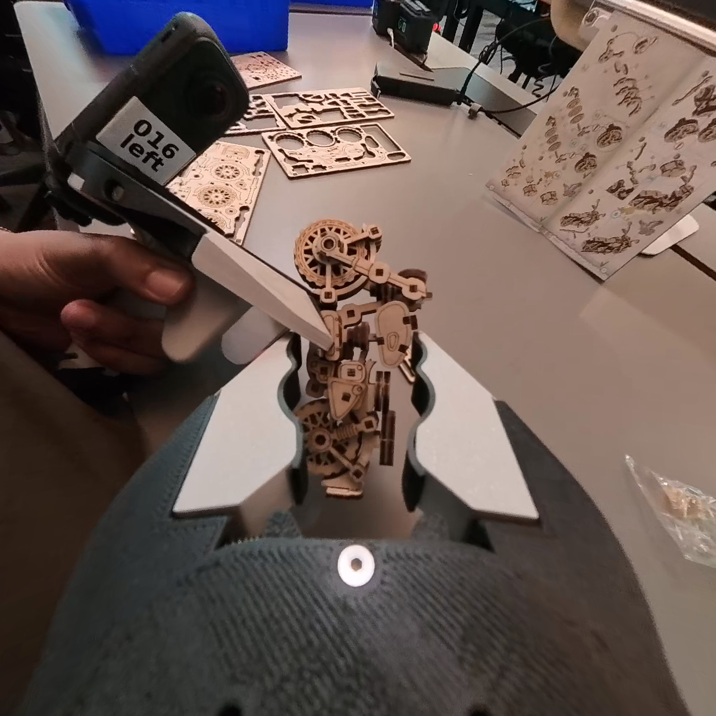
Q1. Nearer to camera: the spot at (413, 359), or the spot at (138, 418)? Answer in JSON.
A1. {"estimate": "spot at (413, 359)"}

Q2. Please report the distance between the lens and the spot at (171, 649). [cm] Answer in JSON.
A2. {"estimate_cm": 4.1}

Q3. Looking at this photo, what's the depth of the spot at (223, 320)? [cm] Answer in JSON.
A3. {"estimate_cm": 12.8}

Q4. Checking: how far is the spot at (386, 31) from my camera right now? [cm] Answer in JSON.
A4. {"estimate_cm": 61.2}

